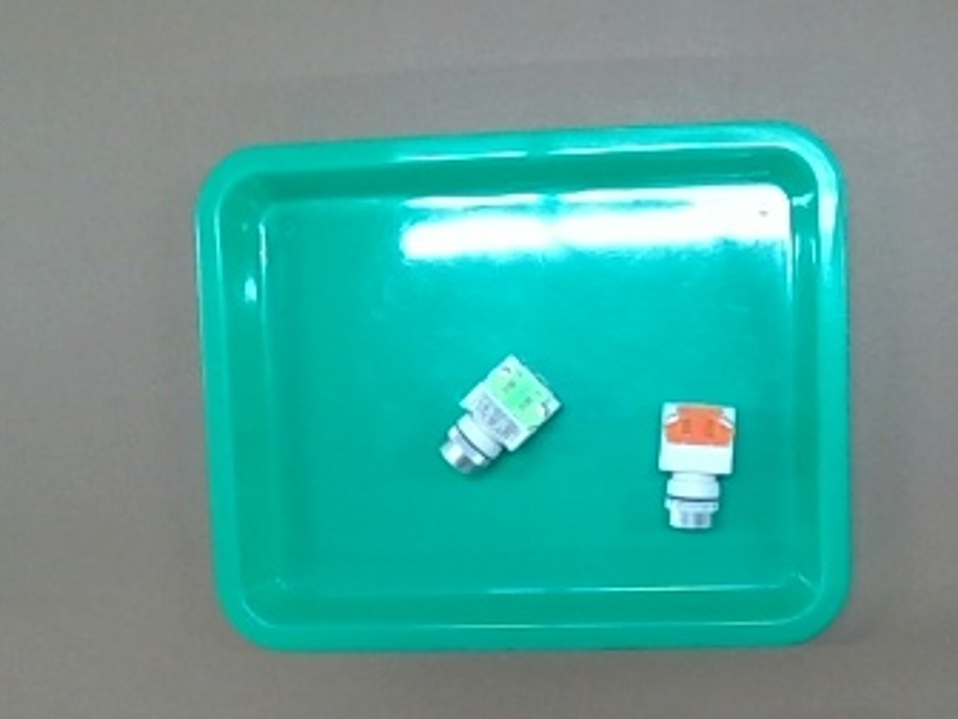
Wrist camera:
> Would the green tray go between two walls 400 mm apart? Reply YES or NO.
YES
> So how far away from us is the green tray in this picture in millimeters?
584 mm
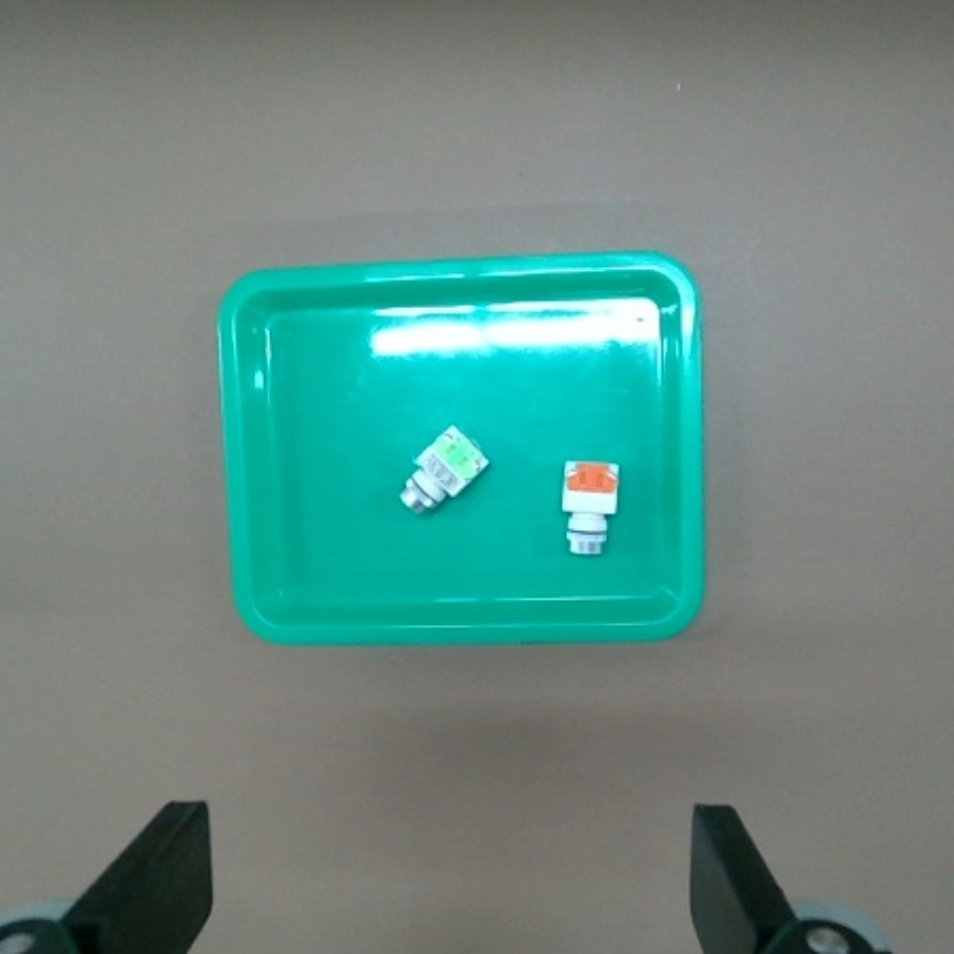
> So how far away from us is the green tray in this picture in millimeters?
580 mm
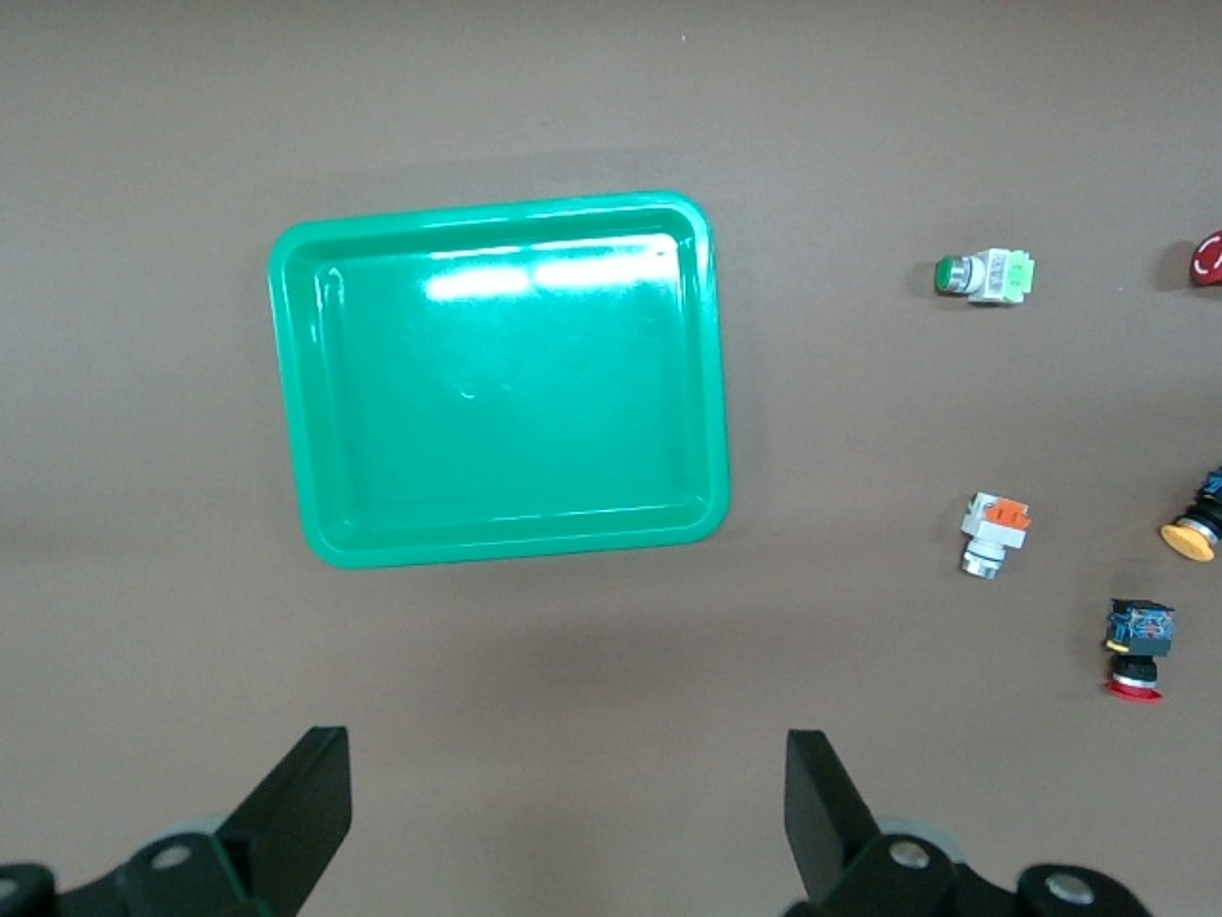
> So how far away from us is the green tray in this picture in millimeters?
583 mm
